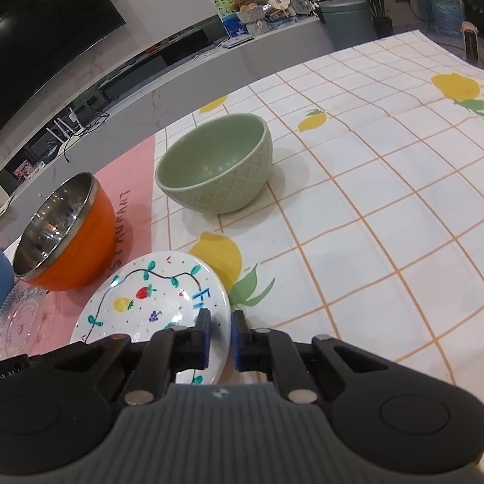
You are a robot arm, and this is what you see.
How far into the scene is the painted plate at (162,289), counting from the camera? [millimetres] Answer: 183 mm.
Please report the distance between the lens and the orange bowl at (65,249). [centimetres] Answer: Roughly 18.9 cm from the viewpoint.
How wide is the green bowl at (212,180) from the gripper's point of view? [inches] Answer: I'd say 3.1 in.
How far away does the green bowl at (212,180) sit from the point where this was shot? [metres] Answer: Close to 0.166 m.
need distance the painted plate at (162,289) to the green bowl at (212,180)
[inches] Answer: The distance is about 3.1 in.
